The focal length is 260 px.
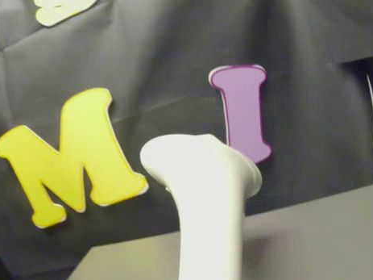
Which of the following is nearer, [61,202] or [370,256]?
[370,256]

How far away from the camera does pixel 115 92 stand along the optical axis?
0.591m

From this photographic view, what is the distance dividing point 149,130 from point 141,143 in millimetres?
42

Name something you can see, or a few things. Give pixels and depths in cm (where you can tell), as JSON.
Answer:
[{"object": "steamer", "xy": [207, 274]}, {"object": "desk", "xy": [372, 266], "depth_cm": 17.0}, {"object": "black cloth wall", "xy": [171, 48], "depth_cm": 57.8}]

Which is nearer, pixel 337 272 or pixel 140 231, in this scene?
pixel 337 272

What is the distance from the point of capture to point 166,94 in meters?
0.590

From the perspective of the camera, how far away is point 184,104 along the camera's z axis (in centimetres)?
59.2

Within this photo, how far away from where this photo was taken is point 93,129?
0.595 meters

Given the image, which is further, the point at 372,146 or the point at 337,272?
the point at 372,146

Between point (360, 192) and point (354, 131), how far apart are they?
25.5 cm

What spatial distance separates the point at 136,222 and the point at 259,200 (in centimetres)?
31.7

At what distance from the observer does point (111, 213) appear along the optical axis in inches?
23.96

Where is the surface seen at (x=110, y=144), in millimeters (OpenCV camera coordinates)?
(-180, 7, 599)

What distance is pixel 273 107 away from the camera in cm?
58.5

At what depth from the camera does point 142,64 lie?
1.916ft

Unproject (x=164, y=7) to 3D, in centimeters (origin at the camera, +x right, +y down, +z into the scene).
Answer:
(-6.2, -38.8, 56.1)

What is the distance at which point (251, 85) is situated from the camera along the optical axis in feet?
1.901

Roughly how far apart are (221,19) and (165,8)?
13.7 centimetres
